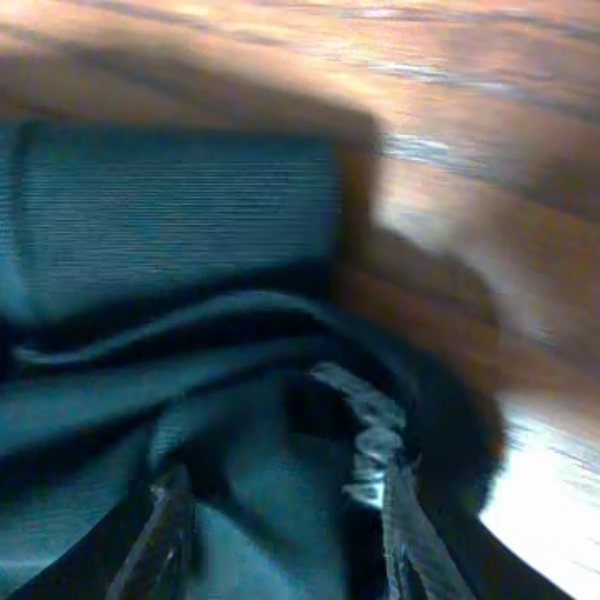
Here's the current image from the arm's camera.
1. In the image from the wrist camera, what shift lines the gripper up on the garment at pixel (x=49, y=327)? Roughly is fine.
left 5 centimetres, up 1 centimetre
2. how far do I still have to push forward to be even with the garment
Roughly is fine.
4 centimetres
